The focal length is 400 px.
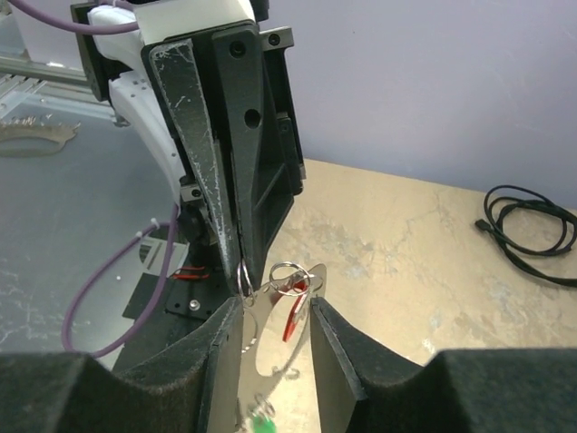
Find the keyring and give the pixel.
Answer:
(287,273)

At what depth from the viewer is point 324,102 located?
0.661m

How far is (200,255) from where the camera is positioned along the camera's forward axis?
0.507 m

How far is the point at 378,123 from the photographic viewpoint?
67.2cm

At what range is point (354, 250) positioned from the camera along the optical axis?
58.7 cm

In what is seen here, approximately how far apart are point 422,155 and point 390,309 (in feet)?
1.011

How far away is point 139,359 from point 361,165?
1.623 feet

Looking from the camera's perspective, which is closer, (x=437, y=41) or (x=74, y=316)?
(x=74, y=316)

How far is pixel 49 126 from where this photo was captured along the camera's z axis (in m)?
0.691

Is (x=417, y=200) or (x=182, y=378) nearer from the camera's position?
(x=182, y=378)

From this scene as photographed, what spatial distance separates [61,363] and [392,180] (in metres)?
0.706

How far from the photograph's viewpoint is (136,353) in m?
0.442

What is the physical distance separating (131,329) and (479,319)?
445 millimetres

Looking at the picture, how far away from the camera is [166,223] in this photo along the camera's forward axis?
1.872 ft

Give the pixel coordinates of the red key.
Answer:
(292, 319)

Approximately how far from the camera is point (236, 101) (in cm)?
19.1

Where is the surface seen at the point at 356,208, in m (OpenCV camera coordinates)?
(0.110, -0.013, 0.648)

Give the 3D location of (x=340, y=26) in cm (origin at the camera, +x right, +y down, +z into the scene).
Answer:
(7.6, -27.6, 57.6)

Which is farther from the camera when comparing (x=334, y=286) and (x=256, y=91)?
(x=334, y=286)
